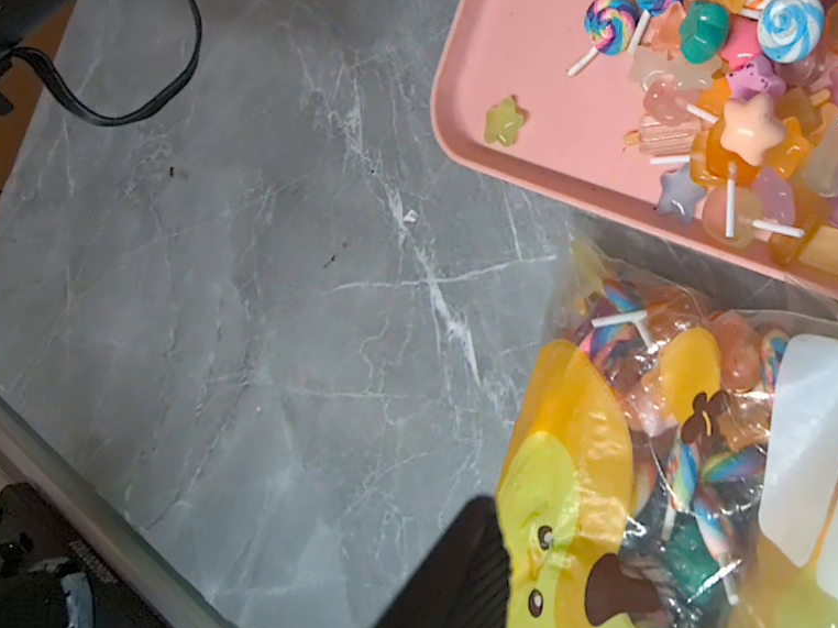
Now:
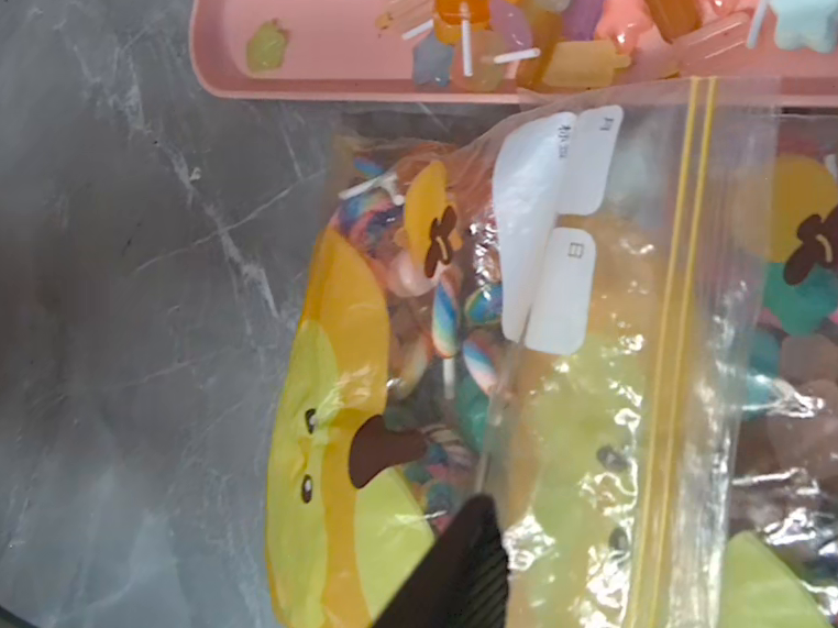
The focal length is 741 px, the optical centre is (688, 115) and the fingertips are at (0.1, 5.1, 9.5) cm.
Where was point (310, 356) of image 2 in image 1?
[549, 470]
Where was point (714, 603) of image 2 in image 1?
out of view
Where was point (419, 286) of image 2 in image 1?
[657, 429]
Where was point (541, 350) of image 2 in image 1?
[829, 592]
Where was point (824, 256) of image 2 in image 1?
out of view
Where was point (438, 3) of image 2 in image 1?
[701, 149]
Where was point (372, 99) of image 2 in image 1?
[614, 218]
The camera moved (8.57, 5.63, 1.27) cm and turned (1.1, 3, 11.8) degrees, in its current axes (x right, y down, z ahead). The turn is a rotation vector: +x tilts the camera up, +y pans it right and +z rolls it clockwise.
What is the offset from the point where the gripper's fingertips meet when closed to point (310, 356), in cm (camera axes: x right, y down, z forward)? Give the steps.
Same point in image 1: (549, 470)
Lens distortion: small
Without the rotation = (549, 470) rotated by (-1.1, -3, -11.8) degrees = (586, 516)
Parallax in x = 586 - 310 = 276 px
Pixels from centre = 586 - 688 = -102 px
Depth = (focal length · move right - pixels from centre · move ahead) / parallax = (741 · 8.57 - (-102) · 1.27) / 276 = (6350.37 - (-129.54)) / 276 = 6479.91 / 276 = 23.5 cm
Right of the camera ≈ -12.0 cm
Down from the camera ≈ 7.2 cm
From the fingertips = (right, down, depth) - fingertips = (-12.0, 7.2, 23.5) - (0.1, 5.1, 9.5) = (-12.1, 2.1, 14.0) cm
Between the fingers? no
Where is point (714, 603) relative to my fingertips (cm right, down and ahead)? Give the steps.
Same point in image 1: out of view, so can't triangulate
Depth by eye ≈ 15.5 cm
Right of the camera ≈ 0.6 cm
Down from the camera ≈ 9.5 cm
From the fingertips = (right, down, depth) - fingertips = (0.6, 9.5, 15.5) - (0.1, 5.1, 9.5) = (0.5, 4.4, 6.0) cm
Between the fingers? no
